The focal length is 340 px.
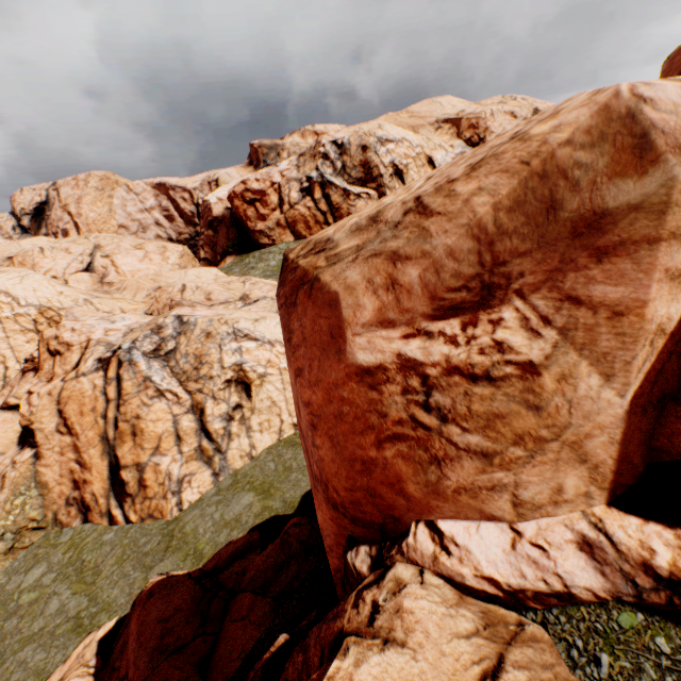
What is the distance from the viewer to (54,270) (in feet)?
139

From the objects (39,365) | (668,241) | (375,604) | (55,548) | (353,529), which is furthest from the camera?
(39,365)

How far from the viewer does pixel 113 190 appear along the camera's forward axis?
7606 cm

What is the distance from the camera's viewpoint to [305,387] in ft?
10.1

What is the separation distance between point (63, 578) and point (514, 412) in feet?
60.0

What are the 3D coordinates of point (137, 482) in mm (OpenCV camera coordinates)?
(-8906, 6242, 14961)

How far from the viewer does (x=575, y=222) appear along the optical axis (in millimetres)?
2041

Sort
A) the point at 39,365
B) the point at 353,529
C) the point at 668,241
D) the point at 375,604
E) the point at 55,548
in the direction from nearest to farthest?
1. the point at 668,241
2. the point at 375,604
3. the point at 353,529
4. the point at 55,548
5. the point at 39,365

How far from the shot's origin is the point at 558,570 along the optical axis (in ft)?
6.79

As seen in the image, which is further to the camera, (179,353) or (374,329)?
(179,353)

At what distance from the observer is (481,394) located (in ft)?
7.48

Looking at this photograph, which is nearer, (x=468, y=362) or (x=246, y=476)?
(x=468, y=362)

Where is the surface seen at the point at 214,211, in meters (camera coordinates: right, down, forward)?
(-22.77, -23.35, 61.50)

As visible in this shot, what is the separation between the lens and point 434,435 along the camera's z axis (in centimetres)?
233

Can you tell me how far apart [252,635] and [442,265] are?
29.6ft

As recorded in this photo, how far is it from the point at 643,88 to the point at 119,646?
49.8 feet

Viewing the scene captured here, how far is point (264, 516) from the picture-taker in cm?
1268

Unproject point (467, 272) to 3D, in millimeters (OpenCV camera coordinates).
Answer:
(823, -437, 2203)

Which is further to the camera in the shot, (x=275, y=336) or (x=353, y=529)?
(x=275, y=336)

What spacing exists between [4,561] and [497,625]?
21.5 meters

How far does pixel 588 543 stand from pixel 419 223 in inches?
89.4

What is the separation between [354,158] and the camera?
52.7m

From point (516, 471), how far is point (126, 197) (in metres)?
94.2
